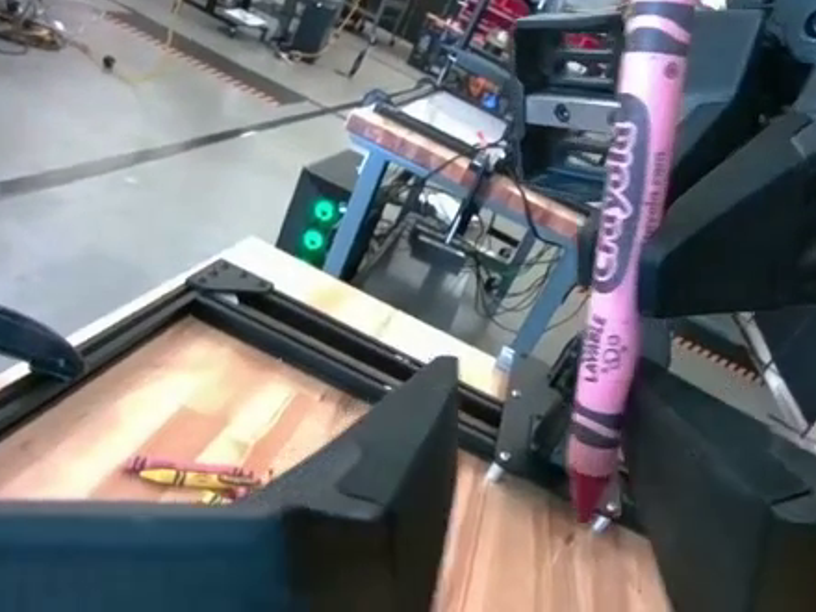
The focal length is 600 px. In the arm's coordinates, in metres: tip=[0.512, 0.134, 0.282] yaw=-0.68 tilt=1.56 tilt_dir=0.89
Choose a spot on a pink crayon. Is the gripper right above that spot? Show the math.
Pink crayon: pixel (659, 25)
Going straight down, the gripper lands at: (547, 387)
Error right in the image ≈ -0.013 m (measured parallel to the ground, though from here the point appears right of the landing spot)
Error up in the image ≈ -0.006 m (measured parallel to the ground, though from here the point appears above the landing spot)
Image right, in the arm's axes = (cos(yaw), sin(yaw)) = (cos(-0.68), sin(-0.68)) = (0.778, -0.629)
Image up, in the arm's axes = (-sin(yaw), cos(yaw)) = (0.629, 0.778)
Move = error right × image right + error up × image up = -0.013 × (0.778, -0.629) + (-0.006) × (0.629, 0.778) = (-0.014, 0.004) m
Target = tip + move = (0.512, 0.134) + (-0.014, 0.004) = (0.498, 0.138) m
Distance to move = √((-0.014)² + 0.004²) = 0.015 m
Lined up (within 0.02 m)? 0.015 < 0.02, so yes
